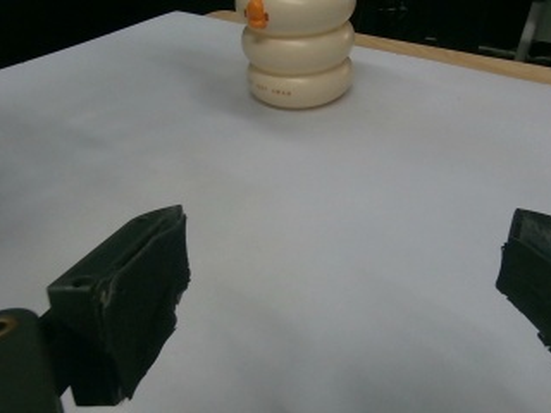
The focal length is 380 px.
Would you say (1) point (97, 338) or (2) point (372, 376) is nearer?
(1) point (97, 338)

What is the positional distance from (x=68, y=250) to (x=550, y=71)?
1.663 feet

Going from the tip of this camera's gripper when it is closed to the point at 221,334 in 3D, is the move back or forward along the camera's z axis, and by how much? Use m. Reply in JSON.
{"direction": "forward", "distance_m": 0.075}

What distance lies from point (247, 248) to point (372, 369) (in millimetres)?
99

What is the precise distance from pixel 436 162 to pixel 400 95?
0.109m

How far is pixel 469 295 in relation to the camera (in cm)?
18.5

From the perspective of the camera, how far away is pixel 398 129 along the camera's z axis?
0.306 m

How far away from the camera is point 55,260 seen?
0.773 feet

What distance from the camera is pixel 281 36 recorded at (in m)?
0.300

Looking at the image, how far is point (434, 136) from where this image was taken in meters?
0.293

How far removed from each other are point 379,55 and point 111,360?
17.19 inches

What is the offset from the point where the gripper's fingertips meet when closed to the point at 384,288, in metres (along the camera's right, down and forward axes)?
(0.040, 0.037, 0.084)

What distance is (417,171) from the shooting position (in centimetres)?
26.3

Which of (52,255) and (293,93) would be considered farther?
(293,93)

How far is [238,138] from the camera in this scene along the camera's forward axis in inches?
12.55

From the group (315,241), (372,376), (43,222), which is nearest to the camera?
(372,376)

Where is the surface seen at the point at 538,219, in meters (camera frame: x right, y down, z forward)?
(0.057, 0.003, 0.077)

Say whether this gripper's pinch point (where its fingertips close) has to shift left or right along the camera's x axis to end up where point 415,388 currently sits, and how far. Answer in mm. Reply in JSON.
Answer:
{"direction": "right", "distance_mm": 42}

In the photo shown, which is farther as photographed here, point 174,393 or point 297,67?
point 297,67

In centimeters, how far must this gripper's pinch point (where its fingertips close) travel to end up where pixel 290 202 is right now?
14.2

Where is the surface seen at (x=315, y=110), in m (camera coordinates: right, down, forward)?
(0.038, -0.088, 0.341)

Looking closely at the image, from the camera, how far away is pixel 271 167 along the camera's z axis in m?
0.284

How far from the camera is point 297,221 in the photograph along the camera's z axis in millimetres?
239

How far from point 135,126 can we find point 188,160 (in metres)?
0.084

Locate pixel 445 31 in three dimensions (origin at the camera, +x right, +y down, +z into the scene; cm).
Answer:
(81.7, -84.3, 173.2)

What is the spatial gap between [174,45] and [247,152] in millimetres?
288

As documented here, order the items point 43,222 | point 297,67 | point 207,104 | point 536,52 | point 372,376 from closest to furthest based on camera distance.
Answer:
1. point 372,376
2. point 43,222
3. point 297,67
4. point 207,104
5. point 536,52
